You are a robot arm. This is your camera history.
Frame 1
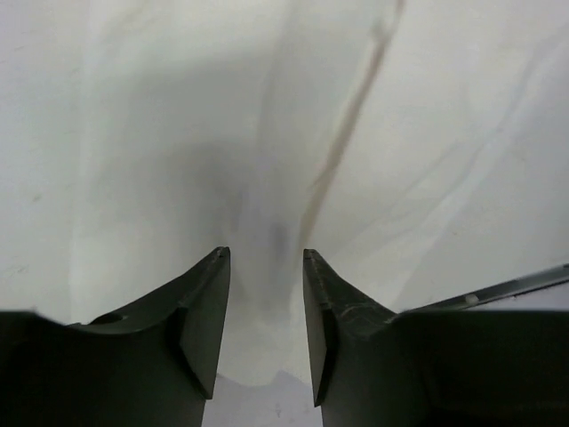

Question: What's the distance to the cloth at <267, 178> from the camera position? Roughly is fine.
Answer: Roughly 0.20 metres from the viewpoint.

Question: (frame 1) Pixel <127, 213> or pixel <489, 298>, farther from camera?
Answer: Pixel <489, 298> is further away.

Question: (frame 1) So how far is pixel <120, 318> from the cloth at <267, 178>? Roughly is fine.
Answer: Around 0.13 metres, point to point.

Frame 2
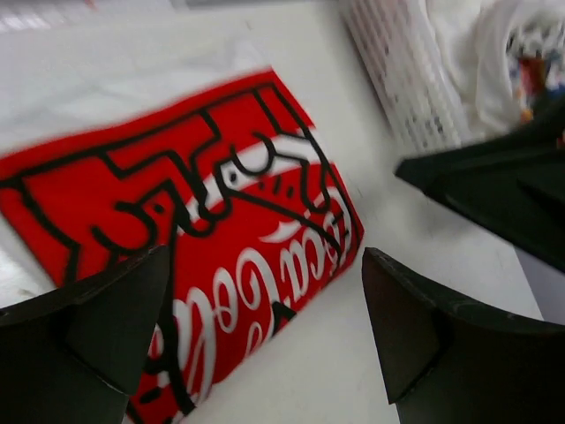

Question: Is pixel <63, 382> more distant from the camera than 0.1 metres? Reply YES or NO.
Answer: NO

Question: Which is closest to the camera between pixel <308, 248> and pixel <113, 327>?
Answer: That's pixel <113, 327>.

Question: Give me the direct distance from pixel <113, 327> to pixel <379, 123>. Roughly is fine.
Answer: That's roughly 0.40 metres.

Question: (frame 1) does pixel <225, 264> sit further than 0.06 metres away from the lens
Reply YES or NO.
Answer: YES

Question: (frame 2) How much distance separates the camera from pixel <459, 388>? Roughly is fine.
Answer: Close to 0.07 metres.

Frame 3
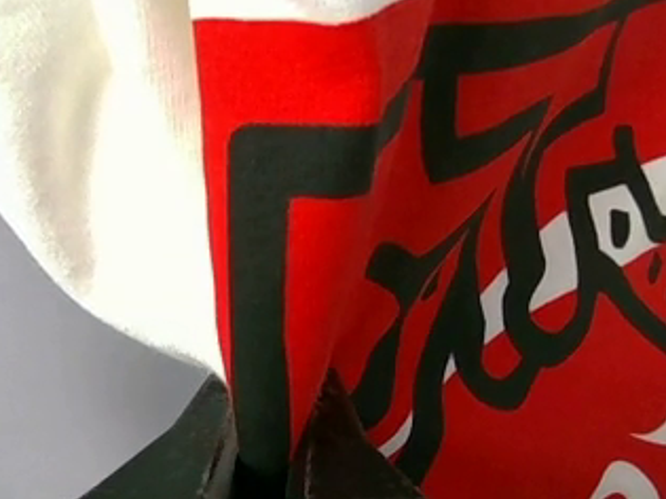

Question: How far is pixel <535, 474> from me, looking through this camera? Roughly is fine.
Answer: Maybe 0.18 metres.

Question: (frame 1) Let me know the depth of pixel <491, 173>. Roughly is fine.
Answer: Maybe 0.22 metres.

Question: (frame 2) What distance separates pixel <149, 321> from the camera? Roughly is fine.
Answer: 0.13 metres from the camera.

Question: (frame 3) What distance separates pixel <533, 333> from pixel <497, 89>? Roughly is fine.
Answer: Best guess: 0.06 metres.

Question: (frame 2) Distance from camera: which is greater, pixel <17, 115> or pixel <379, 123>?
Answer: Pixel <379, 123>, it's more distant.

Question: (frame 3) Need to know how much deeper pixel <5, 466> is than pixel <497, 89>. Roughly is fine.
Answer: About 0.23 metres further away.

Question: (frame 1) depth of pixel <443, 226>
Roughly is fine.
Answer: It's roughly 0.24 metres from the lens.

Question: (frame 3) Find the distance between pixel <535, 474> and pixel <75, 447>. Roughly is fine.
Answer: Roughly 0.31 metres in a straight line.

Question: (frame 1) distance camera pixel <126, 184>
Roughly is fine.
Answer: About 0.18 metres from the camera.

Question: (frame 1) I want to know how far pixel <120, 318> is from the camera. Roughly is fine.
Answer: About 0.07 metres from the camera.

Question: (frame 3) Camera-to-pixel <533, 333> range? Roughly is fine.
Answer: Roughly 0.19 metres from the viewpoint.

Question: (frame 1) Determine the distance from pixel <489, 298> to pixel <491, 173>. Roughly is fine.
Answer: It comes to 0.13 metres.

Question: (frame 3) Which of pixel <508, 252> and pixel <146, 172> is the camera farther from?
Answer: Pixel <508, 252> is more distant.

